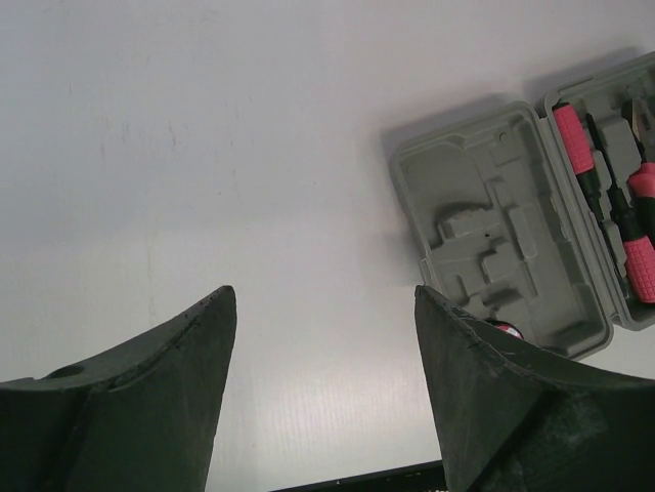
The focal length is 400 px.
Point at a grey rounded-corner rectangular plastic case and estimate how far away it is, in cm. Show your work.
Location: (508, 235)
Endpoints: (516, 102), (603, 347)
Apparent span = √((603 - 516)² + (347 - 102)²) = 260 px
Real span ≈ 20.0 cm
Depth = focal length · real span / apparent span = 400 · 20.0 / 260 = 30.8 cm
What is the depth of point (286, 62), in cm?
30.0
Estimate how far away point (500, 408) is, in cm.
7.7
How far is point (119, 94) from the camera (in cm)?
28.3
